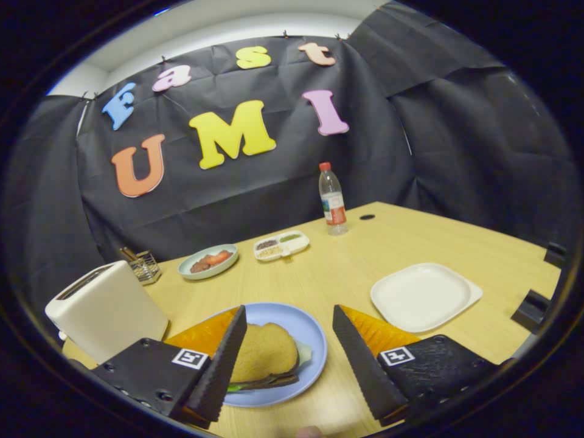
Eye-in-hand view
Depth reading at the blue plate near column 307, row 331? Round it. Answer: Approximately 21 cm.
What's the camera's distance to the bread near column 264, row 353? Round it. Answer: About 16 cm from the camera.
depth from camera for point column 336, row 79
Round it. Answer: Point column 336, row 79 sits about 79 cm away.
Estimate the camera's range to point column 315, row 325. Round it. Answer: It's roughly 20 cm from the lens.
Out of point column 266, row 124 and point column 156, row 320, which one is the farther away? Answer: Point column 266, row 124.
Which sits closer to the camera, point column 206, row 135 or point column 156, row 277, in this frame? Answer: Point column 156, row 277, by the look of it.
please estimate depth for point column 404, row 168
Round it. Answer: That's 93 cm.
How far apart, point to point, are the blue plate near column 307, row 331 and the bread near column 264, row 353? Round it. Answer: 7 cm or so.
